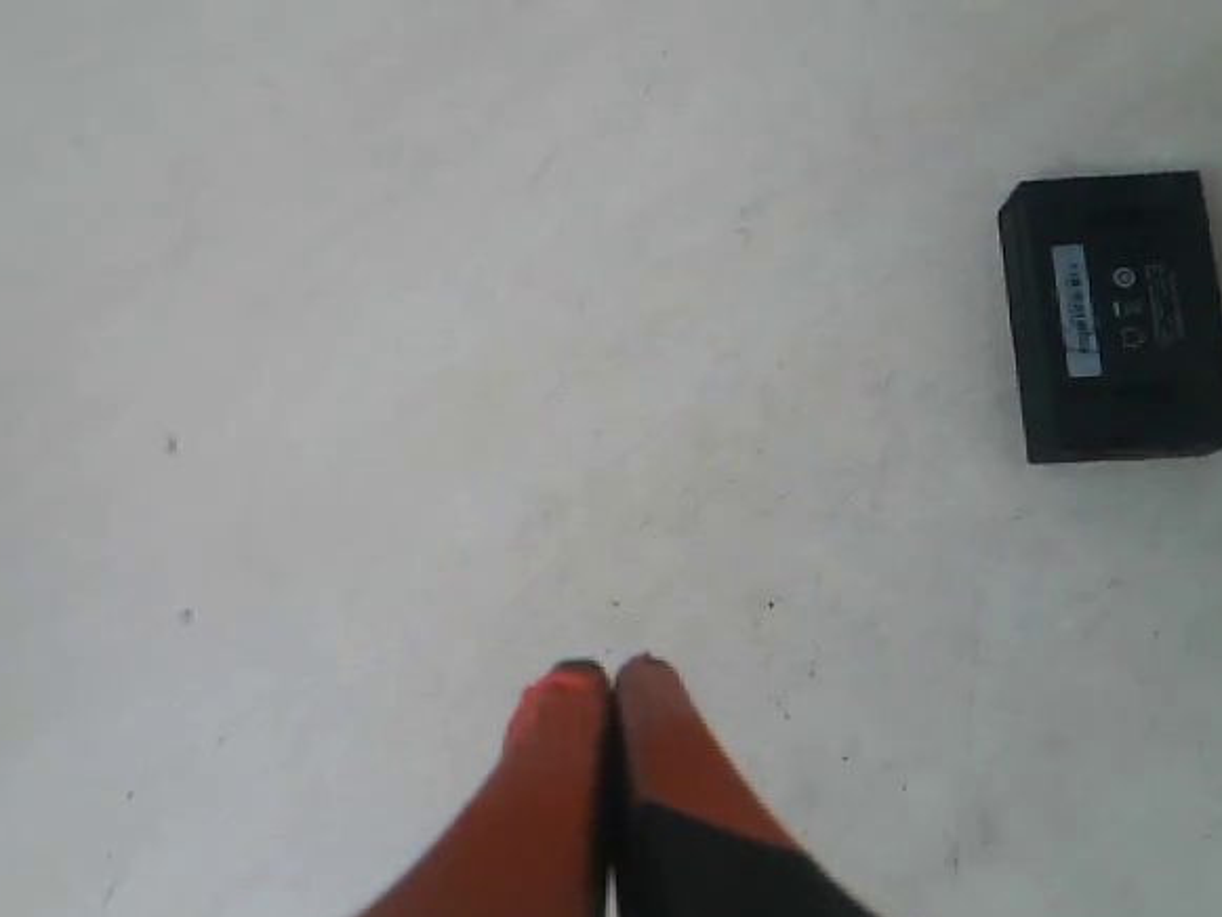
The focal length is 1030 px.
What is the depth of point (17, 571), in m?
0.326
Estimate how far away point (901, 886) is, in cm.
29.6
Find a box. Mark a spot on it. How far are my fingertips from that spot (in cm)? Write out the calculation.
Where the fingertips would meet: at (617, 733), depth ≈ 12.0 cm
Box: at (1119, 316), depth ≈ 29.9 cm
Ahead = object depth − fingertip depth = 29.9 − 12.0 = 17.9 cm
Right of the fingertips ≈ 14.6 cm
Down from the fingertips ≈ -7.2 cm
Total distance = √(ahead² + right² + down²) = √(17.9² + 14.6² + (-7.2)²) = 24.2 cm
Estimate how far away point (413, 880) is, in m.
0.073
